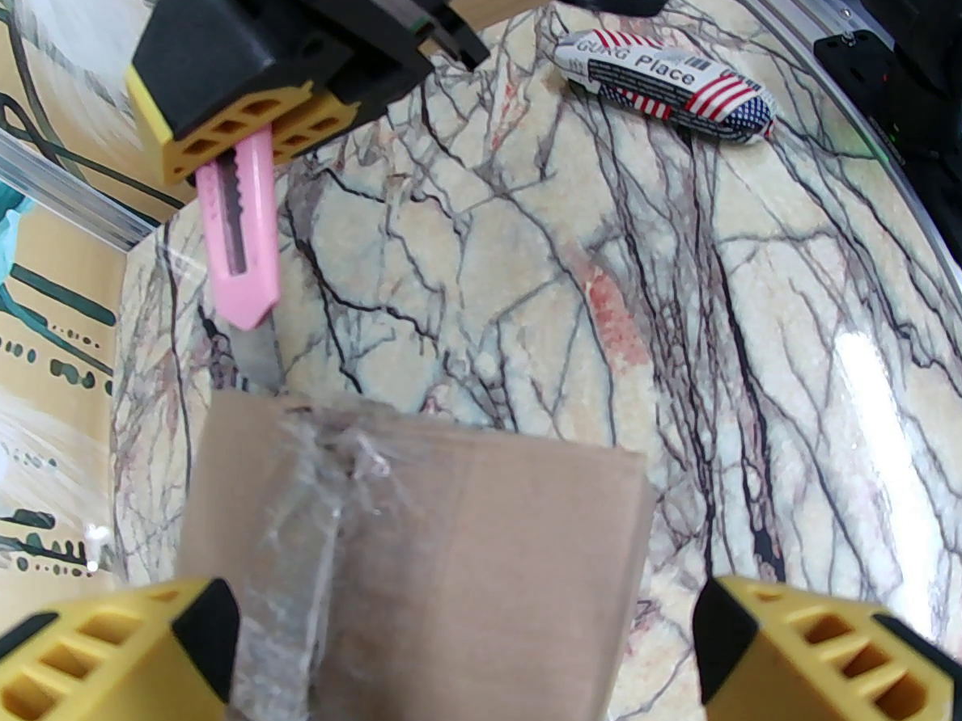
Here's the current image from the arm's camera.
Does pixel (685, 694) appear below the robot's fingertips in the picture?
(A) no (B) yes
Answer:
(B) yes
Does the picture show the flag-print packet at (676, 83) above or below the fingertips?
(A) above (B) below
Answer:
(A) above
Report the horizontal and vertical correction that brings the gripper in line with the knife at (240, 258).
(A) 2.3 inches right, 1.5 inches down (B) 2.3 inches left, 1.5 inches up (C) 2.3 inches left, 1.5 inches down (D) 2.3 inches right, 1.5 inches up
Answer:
(B) 2.3 inches left, 1.5 inches up
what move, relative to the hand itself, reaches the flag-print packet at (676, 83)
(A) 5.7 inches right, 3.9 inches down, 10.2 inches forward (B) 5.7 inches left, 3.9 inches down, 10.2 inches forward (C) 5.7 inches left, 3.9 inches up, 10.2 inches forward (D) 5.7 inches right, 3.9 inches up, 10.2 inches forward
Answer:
(D) 5.7 inches right, 3.9 inches up, 10.2 inches forward
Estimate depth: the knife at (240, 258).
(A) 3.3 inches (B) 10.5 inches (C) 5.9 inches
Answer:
(C) 5.9 inches
